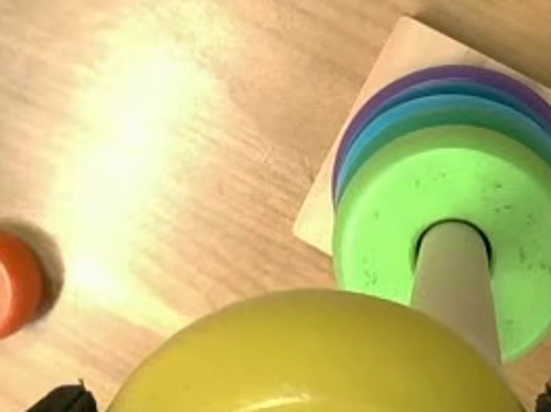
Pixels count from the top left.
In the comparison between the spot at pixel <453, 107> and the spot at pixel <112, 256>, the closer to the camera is the spot at pixel <453, 107>.
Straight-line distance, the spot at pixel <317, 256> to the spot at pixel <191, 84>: 79 mm.
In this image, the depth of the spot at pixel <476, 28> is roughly 274 mm.
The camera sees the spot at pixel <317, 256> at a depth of 303 mm.
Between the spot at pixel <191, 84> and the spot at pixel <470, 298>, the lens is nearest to the spot at pixel <470, 298>.
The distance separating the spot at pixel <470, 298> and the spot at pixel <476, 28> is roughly 160 mm.
